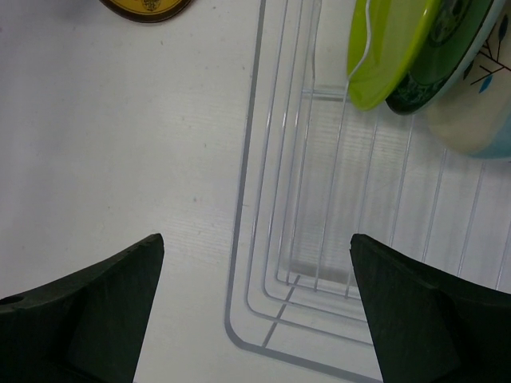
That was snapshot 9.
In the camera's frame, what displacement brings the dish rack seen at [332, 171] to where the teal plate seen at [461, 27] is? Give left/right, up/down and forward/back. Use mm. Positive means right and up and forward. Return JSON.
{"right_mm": 53, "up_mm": 82, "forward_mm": -119}
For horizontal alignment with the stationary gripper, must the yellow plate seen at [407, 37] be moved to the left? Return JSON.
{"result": true}
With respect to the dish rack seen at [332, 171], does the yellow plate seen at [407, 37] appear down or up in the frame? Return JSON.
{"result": "up"}
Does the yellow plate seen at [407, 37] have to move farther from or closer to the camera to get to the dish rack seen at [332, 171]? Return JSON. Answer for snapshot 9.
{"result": "farther"}
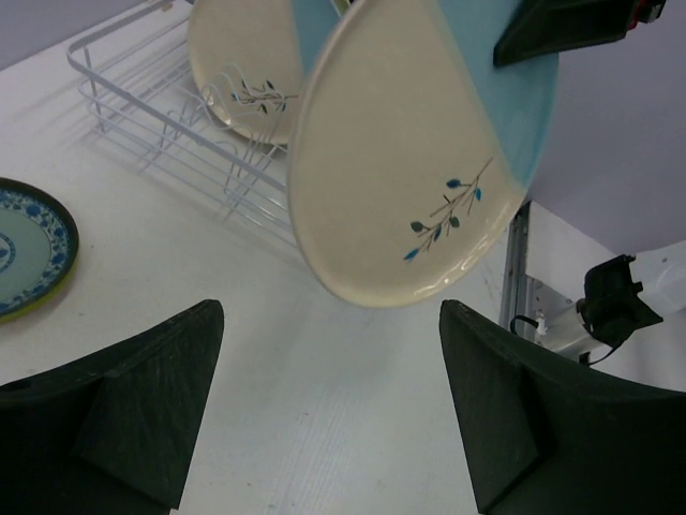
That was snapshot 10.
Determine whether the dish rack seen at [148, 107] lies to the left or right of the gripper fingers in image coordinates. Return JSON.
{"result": "left"}
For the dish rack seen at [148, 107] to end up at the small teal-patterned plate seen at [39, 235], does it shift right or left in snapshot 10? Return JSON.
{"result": "left"}
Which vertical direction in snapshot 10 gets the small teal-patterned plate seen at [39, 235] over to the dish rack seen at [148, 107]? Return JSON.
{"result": "up"}
